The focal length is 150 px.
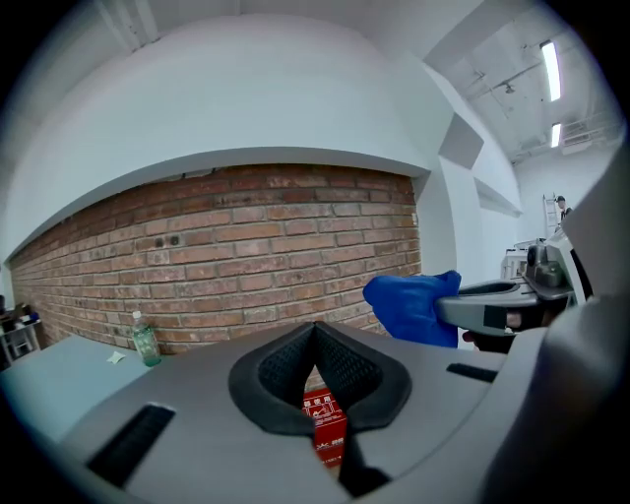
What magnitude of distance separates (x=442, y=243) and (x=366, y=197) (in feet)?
1.396

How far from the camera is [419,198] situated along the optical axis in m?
0.664

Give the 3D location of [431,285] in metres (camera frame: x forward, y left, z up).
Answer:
(0.145, -0.134, -0.041)

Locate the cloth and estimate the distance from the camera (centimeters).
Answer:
[413,307], 14.1 centimeters

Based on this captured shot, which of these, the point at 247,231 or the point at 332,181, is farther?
the point at 332,181

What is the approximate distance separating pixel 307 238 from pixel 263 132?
1.240 ft

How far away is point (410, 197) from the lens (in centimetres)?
69.0

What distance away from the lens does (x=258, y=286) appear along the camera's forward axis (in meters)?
0.489

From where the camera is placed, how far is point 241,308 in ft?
1.553

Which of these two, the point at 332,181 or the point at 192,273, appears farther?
the point at 332,181

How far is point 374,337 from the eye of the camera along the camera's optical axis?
0.081 meters

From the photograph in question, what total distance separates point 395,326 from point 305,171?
22.37 inches

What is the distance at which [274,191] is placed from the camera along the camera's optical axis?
1.667 ft

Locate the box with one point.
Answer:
(323, 429)

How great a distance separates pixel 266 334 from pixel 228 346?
0.086 feet

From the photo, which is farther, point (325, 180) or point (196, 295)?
point (325, 180)

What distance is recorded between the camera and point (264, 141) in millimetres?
363

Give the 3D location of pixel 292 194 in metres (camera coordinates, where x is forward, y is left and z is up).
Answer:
(0.526, 0.083, 0.206)

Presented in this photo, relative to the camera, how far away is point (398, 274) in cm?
65.4
